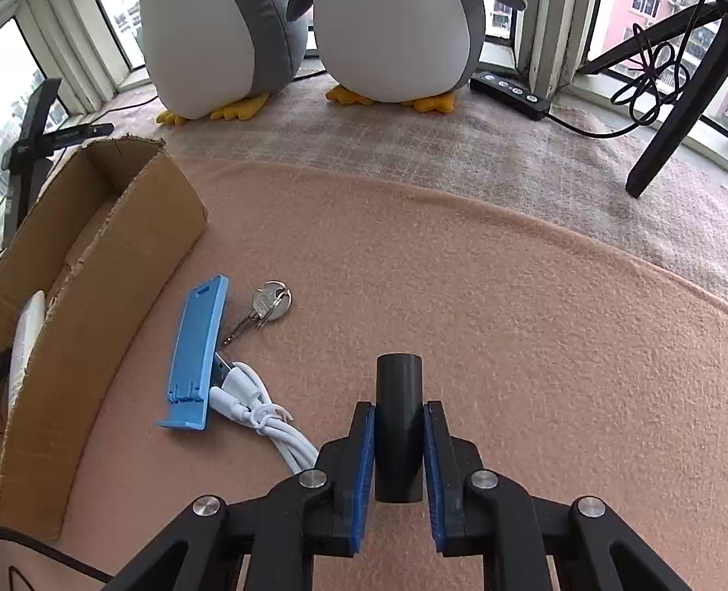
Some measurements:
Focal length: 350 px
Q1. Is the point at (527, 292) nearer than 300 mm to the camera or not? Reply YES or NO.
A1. YES

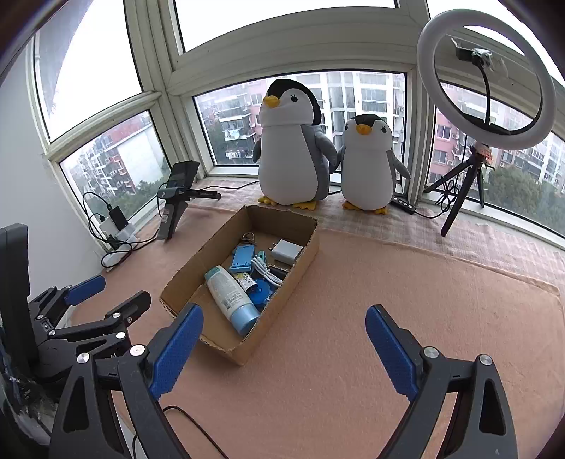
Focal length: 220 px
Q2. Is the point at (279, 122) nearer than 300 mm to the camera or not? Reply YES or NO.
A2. NO

